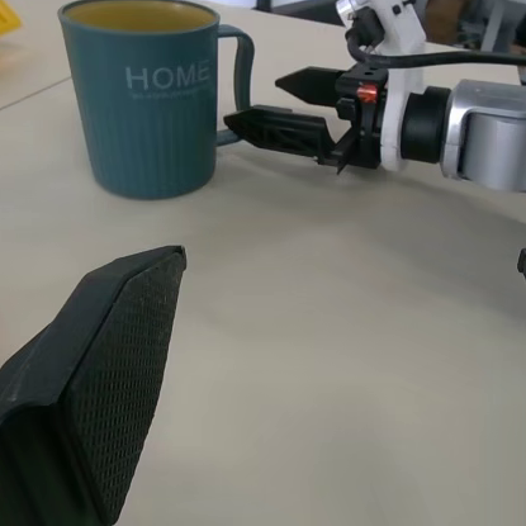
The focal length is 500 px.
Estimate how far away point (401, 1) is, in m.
0.28
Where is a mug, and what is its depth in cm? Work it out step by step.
Position in the image: (150, 89)
Edge pixels: (76, 97), (217, 97)
Apparent span = 217 - 76 = 141 px
Real span ≈ 7.6 cm
Distance = focal length · real span / apparent span = 500 · 7.6 / 141 = 27.0 cm
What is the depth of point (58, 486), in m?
0.06
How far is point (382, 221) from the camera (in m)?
0.32
